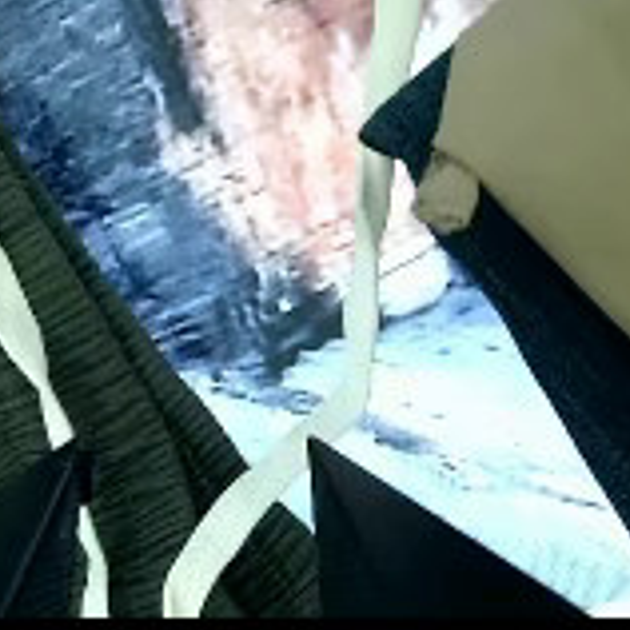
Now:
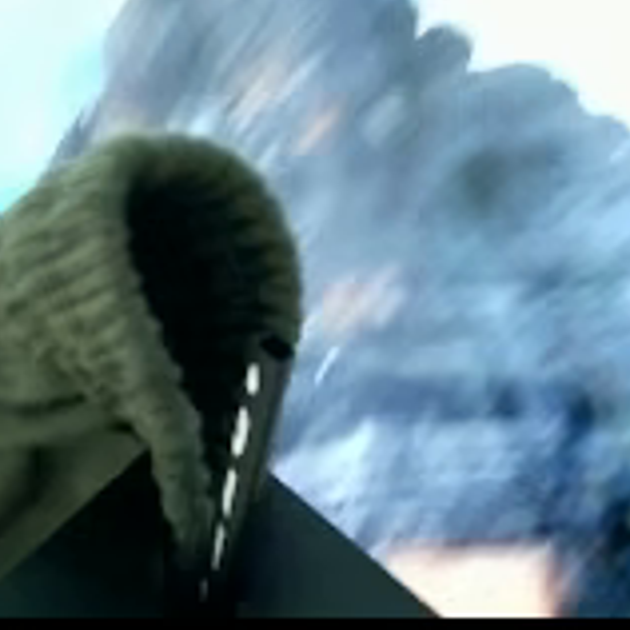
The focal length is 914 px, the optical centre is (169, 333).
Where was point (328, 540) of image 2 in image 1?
on the gripper
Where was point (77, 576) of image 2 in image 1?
on the gripper
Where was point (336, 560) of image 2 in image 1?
on the gripper
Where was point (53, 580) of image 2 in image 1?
on the gripper
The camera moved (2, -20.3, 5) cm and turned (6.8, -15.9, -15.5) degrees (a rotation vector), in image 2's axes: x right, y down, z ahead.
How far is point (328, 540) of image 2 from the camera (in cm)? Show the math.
Same point in image 1: it moves with the camera, so can't triangulate
Estimated depth ~ 15.3 cm
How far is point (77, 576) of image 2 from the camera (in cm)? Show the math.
Same point in image 1: it moves with the camera, so can't triangulate
Estimated depth ~ 13.6 cm
